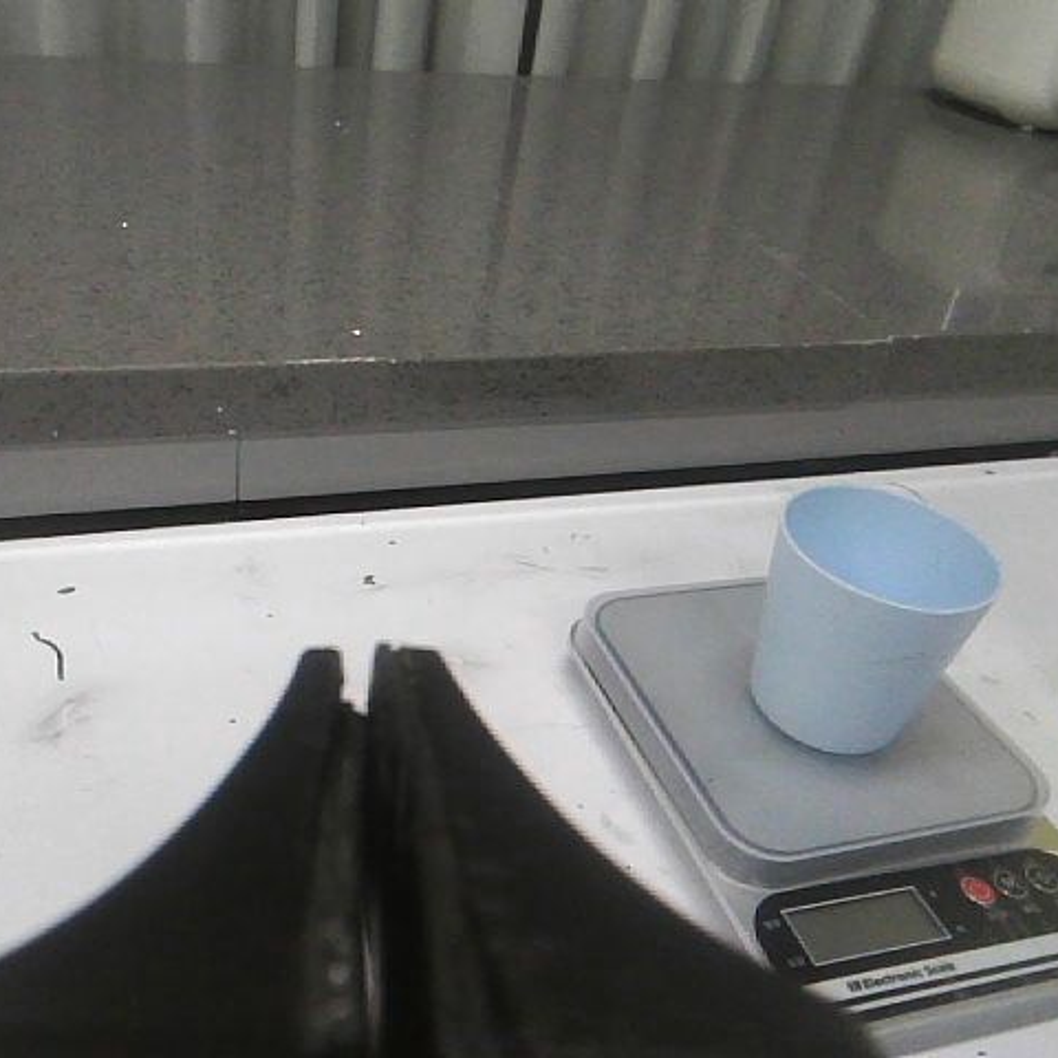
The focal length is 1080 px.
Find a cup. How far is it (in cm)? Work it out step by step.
Location: (847, 671)
Opposite edges: (791, 734), (917, 502)
Apparent span = √((917 - 791)² + (734 - 502)²) = 264 px
Physical span ≈ 10.1 cm
Distance from the camera = focal length · physical span / apparent span = 1080 · 10.1 / 264 = 41.3 cm
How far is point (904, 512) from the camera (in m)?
0.418
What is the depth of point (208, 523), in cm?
58.1
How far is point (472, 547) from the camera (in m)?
0.576
